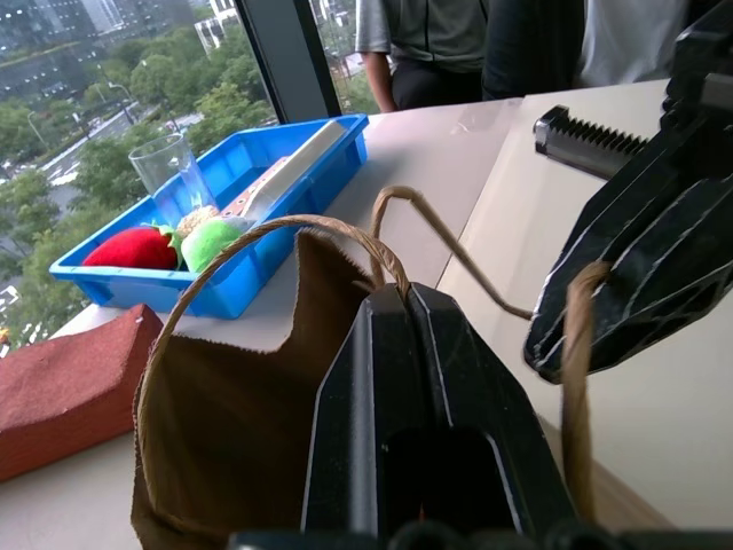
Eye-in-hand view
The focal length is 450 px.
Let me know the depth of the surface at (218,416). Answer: roughly 14.7cm
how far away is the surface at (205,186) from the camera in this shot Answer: roughly 52.1cm
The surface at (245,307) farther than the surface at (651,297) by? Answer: roughly 32.9cm
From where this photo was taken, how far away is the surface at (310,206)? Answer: roughly 49.9cm
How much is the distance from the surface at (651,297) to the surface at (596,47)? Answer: roughly 89.6cm
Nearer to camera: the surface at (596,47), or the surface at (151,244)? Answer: the surface at (151,244)
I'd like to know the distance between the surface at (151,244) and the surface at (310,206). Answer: roughly 17.0cm
